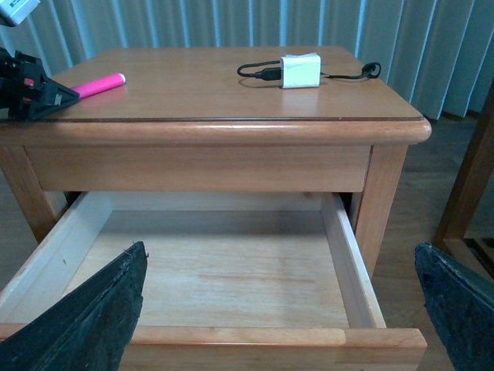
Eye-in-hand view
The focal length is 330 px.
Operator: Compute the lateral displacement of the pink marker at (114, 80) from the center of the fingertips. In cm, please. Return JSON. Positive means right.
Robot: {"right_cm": -18.1}
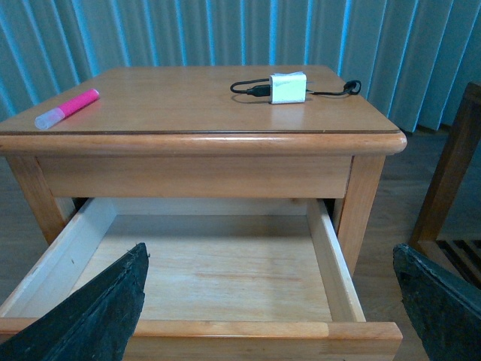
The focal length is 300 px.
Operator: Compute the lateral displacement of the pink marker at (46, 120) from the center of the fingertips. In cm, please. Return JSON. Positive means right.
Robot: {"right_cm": -23.3}
